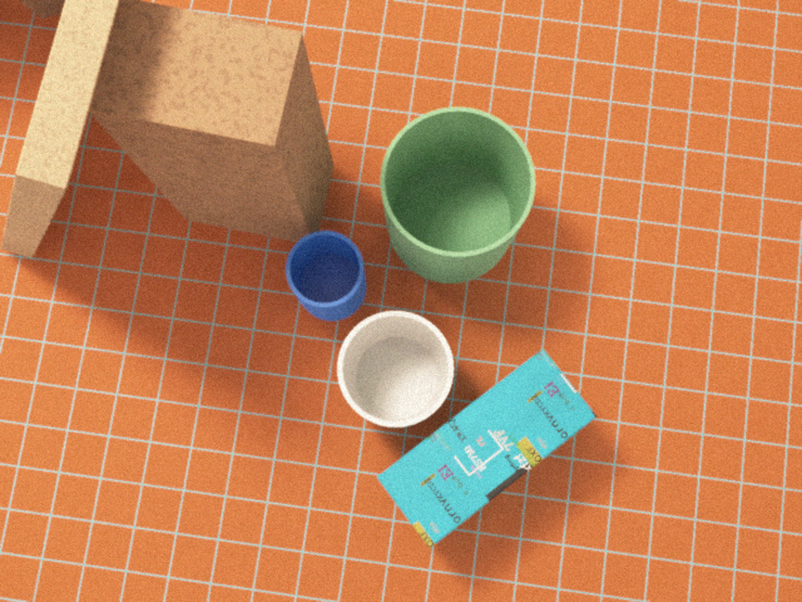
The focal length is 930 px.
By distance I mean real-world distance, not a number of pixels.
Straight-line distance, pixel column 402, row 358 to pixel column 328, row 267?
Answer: Approximately 6 cm
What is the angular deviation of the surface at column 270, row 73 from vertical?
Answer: Approximately 90°
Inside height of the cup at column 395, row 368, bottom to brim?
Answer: Approximately 5 cm
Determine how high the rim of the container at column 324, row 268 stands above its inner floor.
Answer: Approximately 4 cm
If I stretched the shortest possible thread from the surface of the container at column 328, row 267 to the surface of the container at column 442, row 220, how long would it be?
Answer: Approximately 2 cm
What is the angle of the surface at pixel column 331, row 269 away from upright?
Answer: Approximately 90°
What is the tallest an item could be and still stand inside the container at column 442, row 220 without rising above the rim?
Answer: Approximately 7 cm
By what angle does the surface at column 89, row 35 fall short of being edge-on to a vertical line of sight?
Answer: Approximately 65°
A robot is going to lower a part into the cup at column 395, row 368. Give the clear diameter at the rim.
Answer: Approximately 5 cm
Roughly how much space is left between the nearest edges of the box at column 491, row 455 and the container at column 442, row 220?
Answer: Approximately 5 cm
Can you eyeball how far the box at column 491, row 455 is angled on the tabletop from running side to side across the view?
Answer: Approximately 37°
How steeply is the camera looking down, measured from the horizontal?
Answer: Approximately 80°
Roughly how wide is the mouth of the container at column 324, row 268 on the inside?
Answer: Approximately 3 cm
